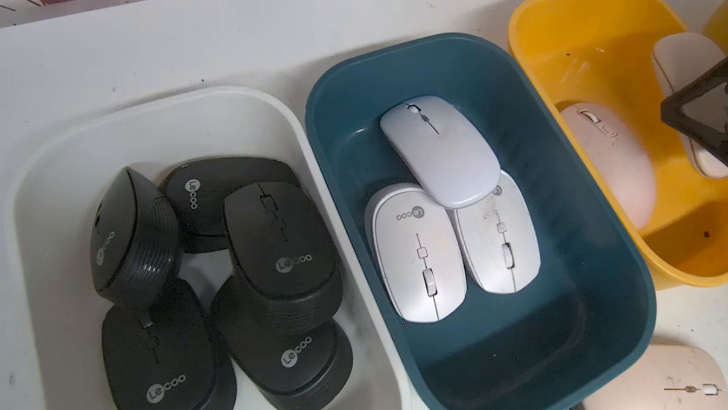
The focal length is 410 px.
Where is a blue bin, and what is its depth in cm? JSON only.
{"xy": [523, 352], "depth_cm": 29.0}
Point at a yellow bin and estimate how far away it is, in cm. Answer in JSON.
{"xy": [587, 30], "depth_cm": 39.0}
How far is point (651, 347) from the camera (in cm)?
28.8
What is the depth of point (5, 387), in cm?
24.3
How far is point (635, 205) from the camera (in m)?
0.32
